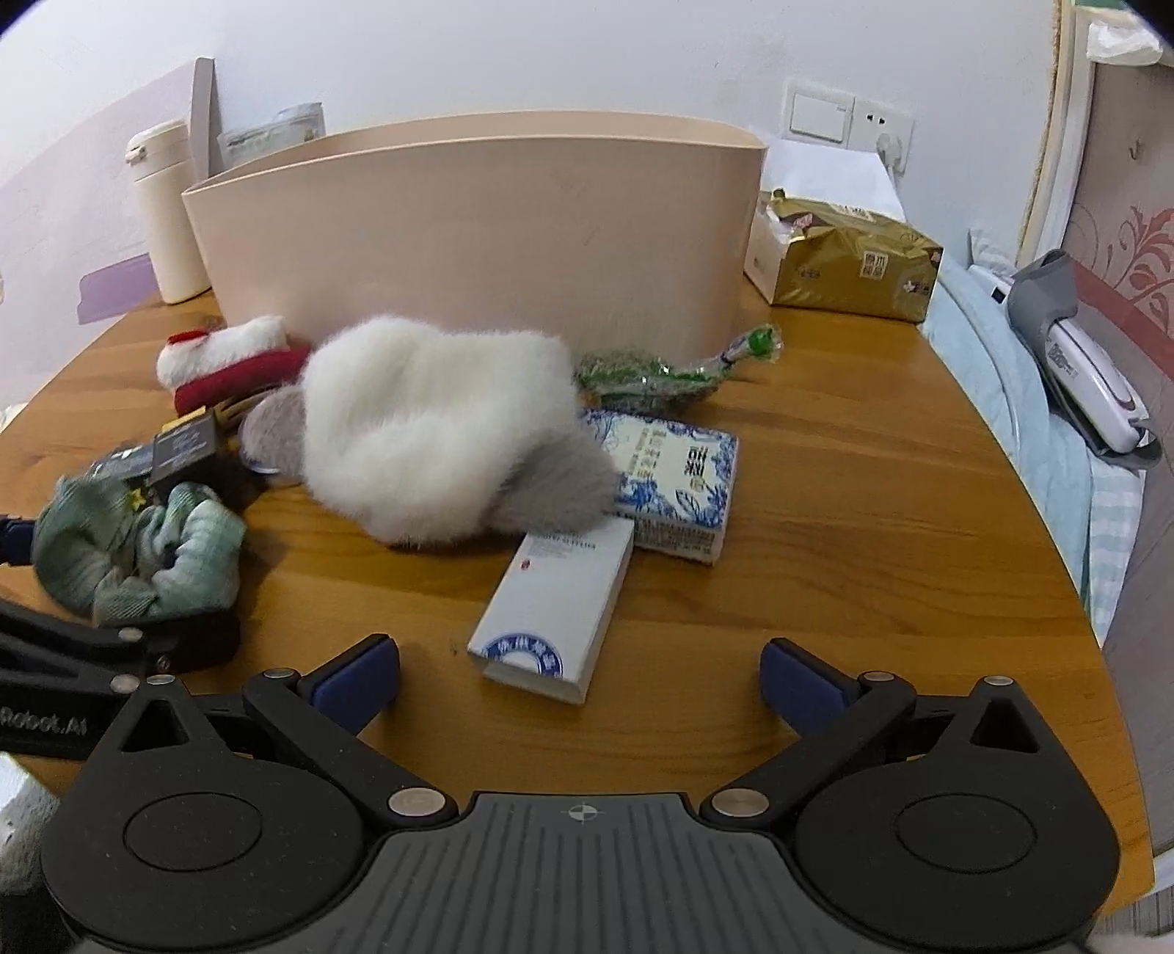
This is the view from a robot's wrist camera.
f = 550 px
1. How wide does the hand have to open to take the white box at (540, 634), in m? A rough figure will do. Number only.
0.03
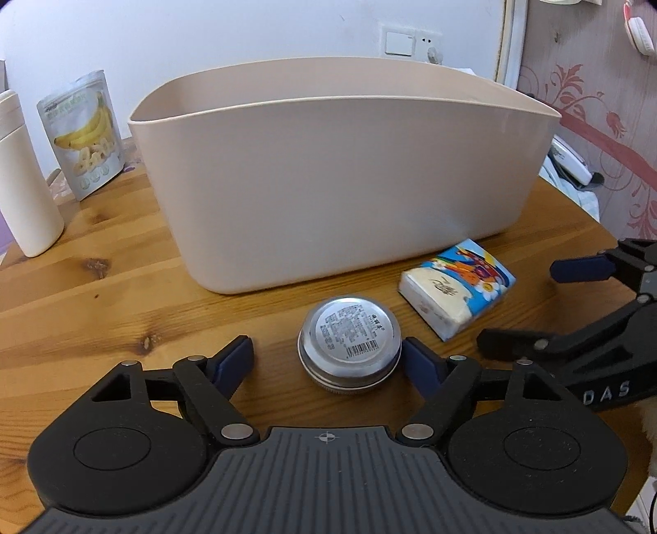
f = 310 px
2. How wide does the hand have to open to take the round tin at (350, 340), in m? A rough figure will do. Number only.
0.05
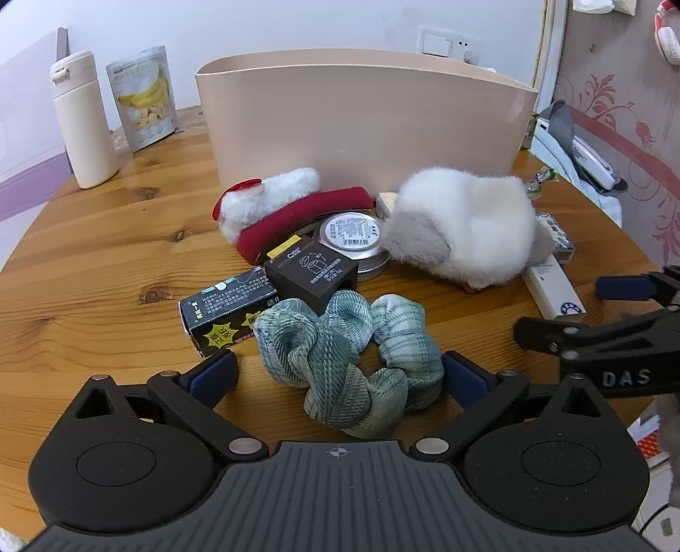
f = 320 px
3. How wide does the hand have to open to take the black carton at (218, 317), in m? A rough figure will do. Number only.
0.03
